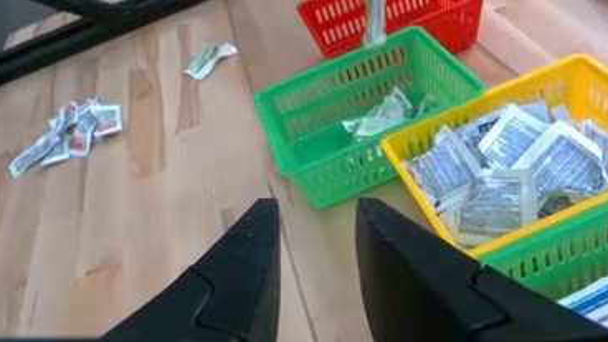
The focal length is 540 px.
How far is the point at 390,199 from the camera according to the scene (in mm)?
399

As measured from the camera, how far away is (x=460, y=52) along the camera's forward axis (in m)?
0.498

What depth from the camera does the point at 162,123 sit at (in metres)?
0.559

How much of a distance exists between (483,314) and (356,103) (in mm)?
412

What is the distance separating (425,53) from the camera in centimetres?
43.7

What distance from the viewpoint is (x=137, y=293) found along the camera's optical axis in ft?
1.332

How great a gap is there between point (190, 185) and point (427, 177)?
0.719 ft

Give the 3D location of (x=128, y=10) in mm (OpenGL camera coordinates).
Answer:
(-252, 230, -741)

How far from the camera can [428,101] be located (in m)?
0.444

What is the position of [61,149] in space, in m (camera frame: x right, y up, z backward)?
(-0.264, 0.024, -0.570)

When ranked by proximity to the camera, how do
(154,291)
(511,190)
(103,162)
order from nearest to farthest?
(511,190)
(154,291)
(103,162)

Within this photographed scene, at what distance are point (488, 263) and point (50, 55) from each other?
0.687 m

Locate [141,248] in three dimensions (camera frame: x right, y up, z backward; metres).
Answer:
(-0.134, -0.063, -0.439)

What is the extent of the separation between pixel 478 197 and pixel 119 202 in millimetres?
318

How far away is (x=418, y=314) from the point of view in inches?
3.23

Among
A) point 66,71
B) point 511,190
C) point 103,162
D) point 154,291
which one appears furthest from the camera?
point 66,71

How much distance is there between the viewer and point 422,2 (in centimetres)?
55.2

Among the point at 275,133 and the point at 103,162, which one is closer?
the point at 275,133

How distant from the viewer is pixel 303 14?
52.7cm

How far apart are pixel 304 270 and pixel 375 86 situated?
0.179 meters

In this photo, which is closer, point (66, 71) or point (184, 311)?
point (184, 311)

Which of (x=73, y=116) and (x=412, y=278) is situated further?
(x=73, y=116)

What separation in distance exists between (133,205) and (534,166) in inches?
13.07
